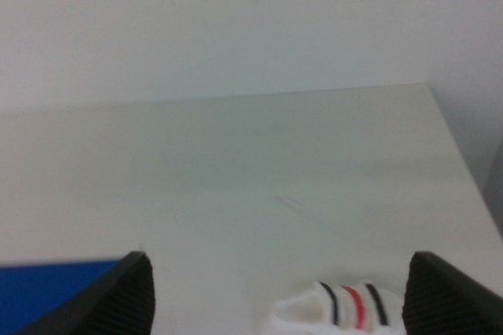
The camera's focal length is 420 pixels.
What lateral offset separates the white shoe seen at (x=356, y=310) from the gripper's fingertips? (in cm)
8.2 centimetres right
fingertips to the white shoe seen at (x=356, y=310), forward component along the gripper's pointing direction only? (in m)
0.218 metres
